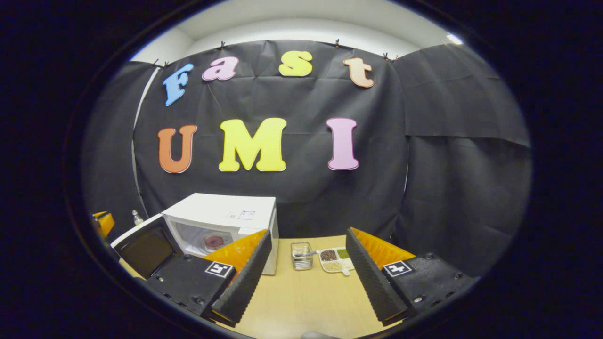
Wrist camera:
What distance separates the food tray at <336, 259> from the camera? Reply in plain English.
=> The distance from the camera to the food tray at <336, 259> comes out to 505 mm.
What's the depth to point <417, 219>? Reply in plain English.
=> The z-distance from the camera to point <417, 219> is 685 mm.
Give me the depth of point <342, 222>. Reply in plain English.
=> Looking through the camera, point <342, 222> is about 842 mm away.
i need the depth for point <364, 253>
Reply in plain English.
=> The distance between the lens and point <364, 253> is 91 mm.
